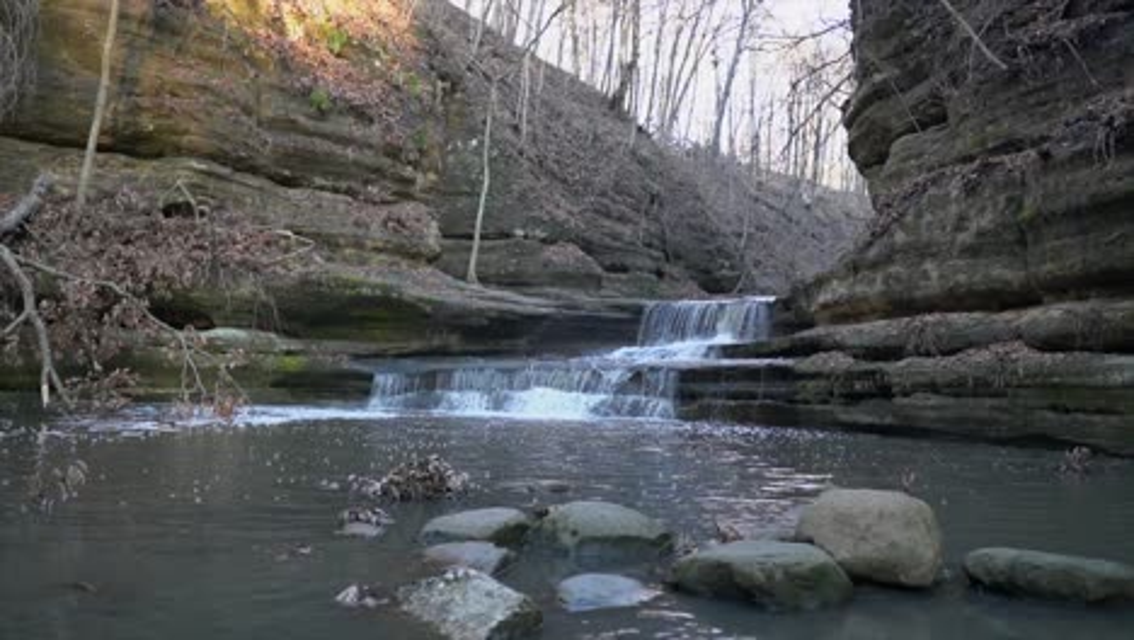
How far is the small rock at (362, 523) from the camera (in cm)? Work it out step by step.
Endpoints: (340, 520), (392, 523)
Physical span ~ 32.0 cm
Span in the image = sqrt((392 - 340)**2 + (523 - 520)**2) = 52 px
Focal length ~ 980 px
Distance = focal length * physical span / span in the image = 980 * 32.0 / 52 = 603.1 cm
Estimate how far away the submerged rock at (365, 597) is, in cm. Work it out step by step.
Endpoints: (334, 596), (389, 599)
Physical span ~ 24.9 cm
Span in the image = sqrt((389 - 334)**2 + (599 - 596)**2) = 55 px
Distance = focal length * physical span / span in the image = 980 * 24.9 / 55 = 443.7 cm
